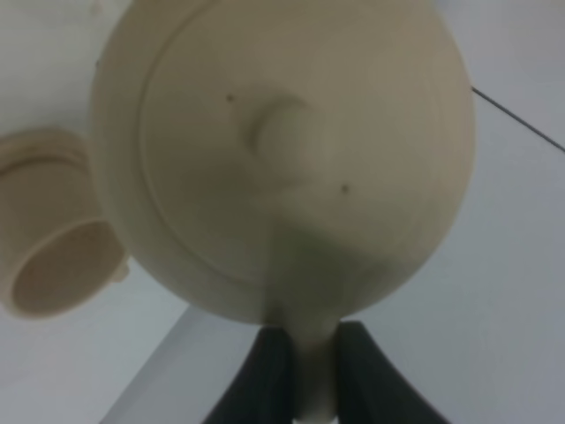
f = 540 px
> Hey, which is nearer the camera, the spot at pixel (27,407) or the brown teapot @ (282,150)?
Should be the brown teapot @ (282,150).
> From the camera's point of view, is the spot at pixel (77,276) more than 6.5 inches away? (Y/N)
Y
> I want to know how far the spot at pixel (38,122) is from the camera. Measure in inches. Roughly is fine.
8 inches or so.
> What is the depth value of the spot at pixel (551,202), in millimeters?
Estimated at 349 millimeters.
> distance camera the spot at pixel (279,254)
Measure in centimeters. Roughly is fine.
The camera is 12 centimeters from the spot at pixel (279,254).
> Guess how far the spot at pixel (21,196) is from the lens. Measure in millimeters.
Estimated at 204 millimeters.
